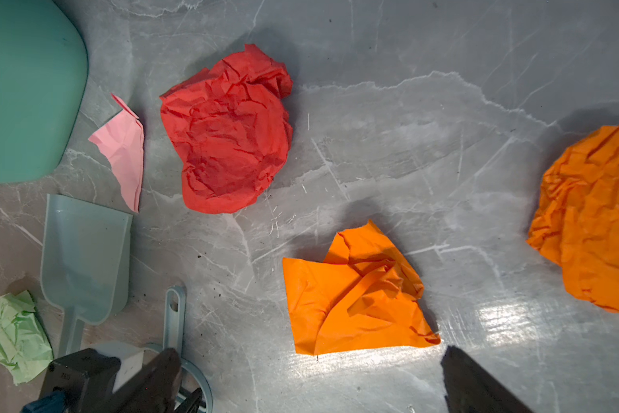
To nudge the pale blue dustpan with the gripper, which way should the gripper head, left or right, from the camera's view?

left

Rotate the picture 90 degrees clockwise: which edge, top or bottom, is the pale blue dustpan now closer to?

top

